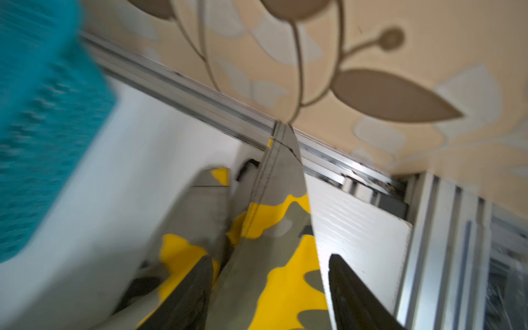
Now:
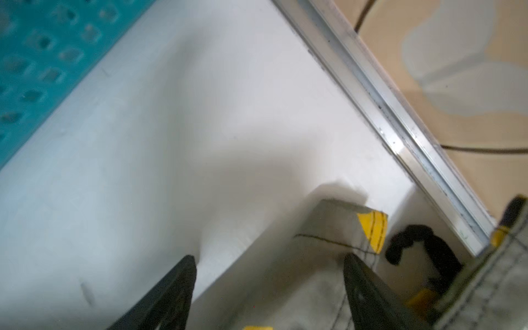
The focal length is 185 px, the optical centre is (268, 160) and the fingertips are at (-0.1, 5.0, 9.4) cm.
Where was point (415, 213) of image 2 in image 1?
[247, 153]
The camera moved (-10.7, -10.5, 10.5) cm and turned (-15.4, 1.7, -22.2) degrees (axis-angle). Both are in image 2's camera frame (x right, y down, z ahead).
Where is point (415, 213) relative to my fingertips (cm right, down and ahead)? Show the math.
Same point in image 1: (247, 153)
Lens distortion: small
With the camera's turn undone = (247, 153) rotated by (15.4, -1.7, 22.2) degrees = (255, 93)
Shift in x = 255 − 415 = -160 px
Pixels from centre = 255 − 268 = -13 px
Depth = (focal length × move right − pixels from centre × move ahead) ÷ shift = (185 × (-10.7) − (-13) × 10.5) ÷ (-160) = (-1979.5 − (-136.5)) ÷ (-160) = -1843 ÷ (-160) = 11.5 cm
Right of the camera ≈ 9.2 cm
Down from the camera ≈ 3.1 cm
From the fingertips = (right, down, depth) − fingertips = (9.2, 3.1, 11.5) − (-0.1, 5.0, 9.4) = (9.3, -1.9, 2.1) cm
If I closed now, would that point be between the fingertips? no
